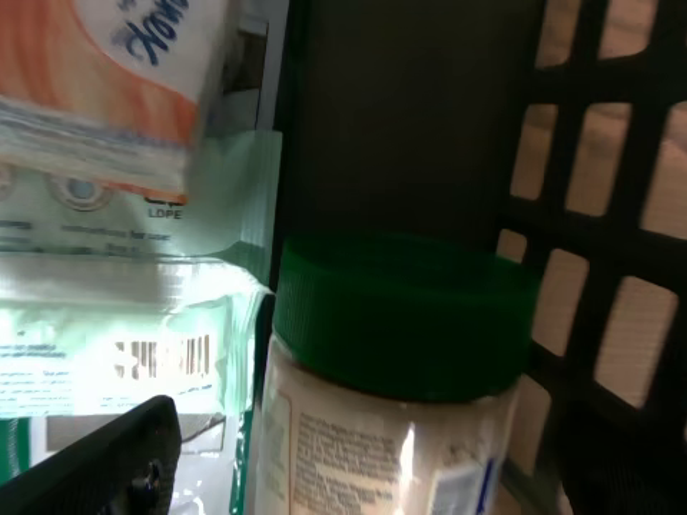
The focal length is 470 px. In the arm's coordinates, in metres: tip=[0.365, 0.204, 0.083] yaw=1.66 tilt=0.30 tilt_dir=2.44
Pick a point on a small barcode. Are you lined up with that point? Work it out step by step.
Small barcode: pixel (457, 488)
Where the gripper would land: (358, 417)
Error right in the picture ≈ 0.022 m
Error up in the picture ≈ -0.019 m
Picture right, in the arm's axes = (cos(yaw), sin(yaw)) = (cos(1.66), sin(1.66)) = (-0.089, 0.996)
Picture up, in the arm's axes = (-sin(yaw), cos(yaw)) = (-0.996, -0.089)
Move = error right · picture right + error up · picture up = 0.022 · (-0.089, 0.996) + (-0.019) · (-0.996, -0.089) = (0.017, 0.024) m
Target = tip + move = (0.365, 0.204) + (0.017, 0.024) = (0.382, 0.228) m
Distance to move = √(0.017² + 0.024²) = 0.029 m
Lined up (within 0.02 m)? 0.029 ≥ 0.02, so no
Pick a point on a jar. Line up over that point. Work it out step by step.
Jar: pixel (400, 344)
Where the gripper would land: (358, 417)
Error right in the picture ≈ 0.008 m
Error up in the picture ≈ 0.016 m
Picture right, in the arm's axes = (cos(yaw), sin(yaw)) = (cos(1.66), sin(1.66)) = (-0.089, 0.996)
Picture up, in the arm's axes = (-sin(yaw), cos(yaw)) = (-0.996, -0.089)
Move = error right · picture right + error up · picture up = 0.008 · (-0.089, 0.996) + 0.016 · (-0.996, -0.089) = (-0.017, 0.007) m
Target = tip + move = (0.365, 0.204) + (-0.017, 0.007) = (0.348, 0.211) m
Distance to move = √((-0.017)² + 0.007²) = 0.018 m
Lined up to begin with (within 0.02 m)? 0.018 < 0.02, so yes
